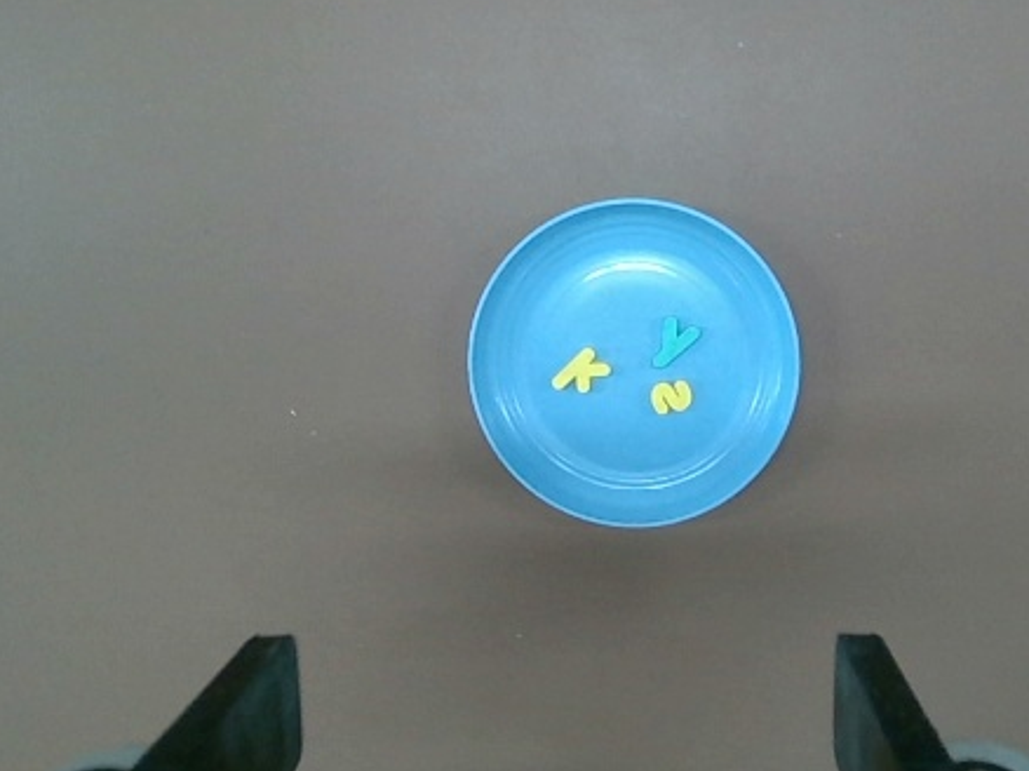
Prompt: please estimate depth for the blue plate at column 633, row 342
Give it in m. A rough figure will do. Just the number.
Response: 0.56

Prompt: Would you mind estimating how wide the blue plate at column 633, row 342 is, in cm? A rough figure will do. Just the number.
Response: 20

